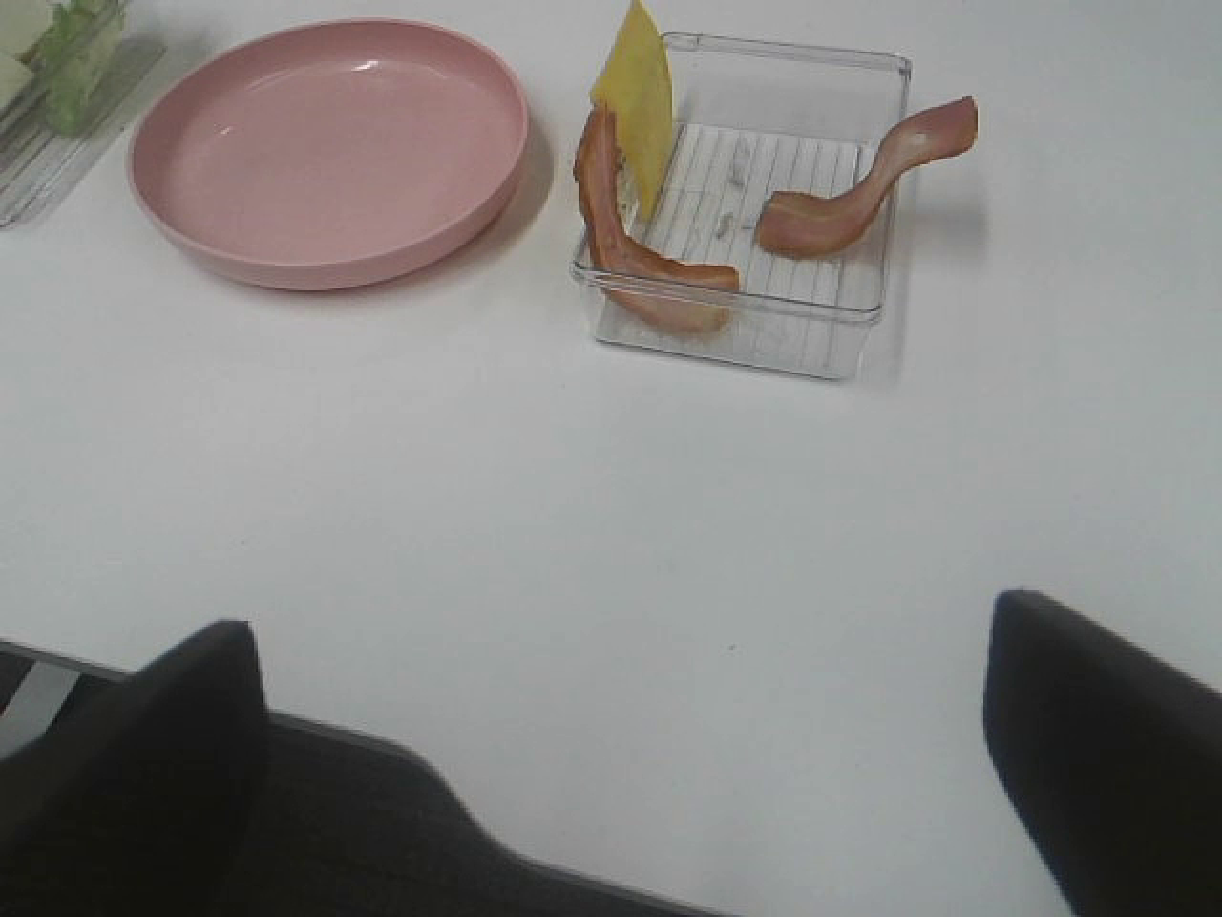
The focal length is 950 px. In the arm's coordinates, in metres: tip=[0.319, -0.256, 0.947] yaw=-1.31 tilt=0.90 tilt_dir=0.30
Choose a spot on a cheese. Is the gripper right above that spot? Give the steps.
Cheese: pixel (634, 85)
Spot straight below the gripper: (624, 864)
Offset right in the picture ≈ 0.008 m
Offset up in the picture ≈ 0.332 m
Picture right, in the arm's axes = (cos(yaw), sin(yaw)) = (cos(-1.31), sin(-1.31)) = (0.258, -0.966)
Picture up, in the arm's axes = (-sin(yaw), cos(yaw)) = (0.966, 0.258)
Move = offset right × picture right + offset up × picture up = 0.008 × (0.258, -0.966) + 0.332 × (0.966, 0.258) = (0.323, 0.078) m
New position = tip + move = (0.319, -0.256) + (0.323, 0.078) = (0.642, -0.178) m
Distance to move = √(0.323² + 0.078²) = 0.332 m
Lined up (within 0.02 m)? 0.332 ≥ 0.02, so no
